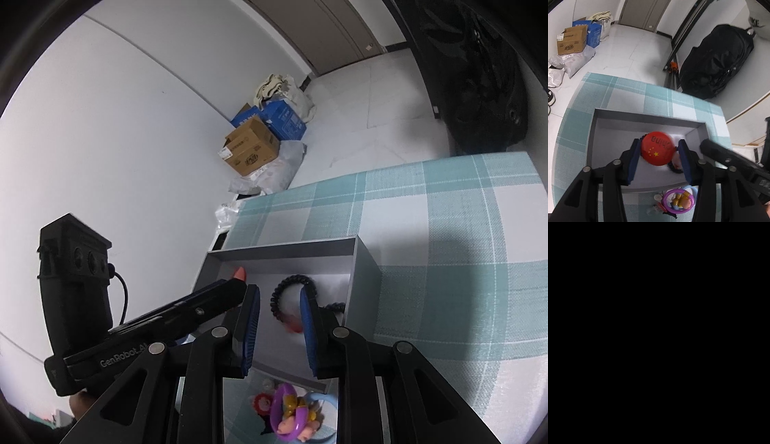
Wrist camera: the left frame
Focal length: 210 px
I'd like the distance from the camera to pixel (380, 241). In cm, please. Just the number.
=> 18.0
More than 4.6 centimetres between the camera and pixel (387, 351)?
=> yes
Which is farther from the spot the photo was taken from, pixel (292, 60) or pixel (331, 327)?
=> pixel (292, 60)
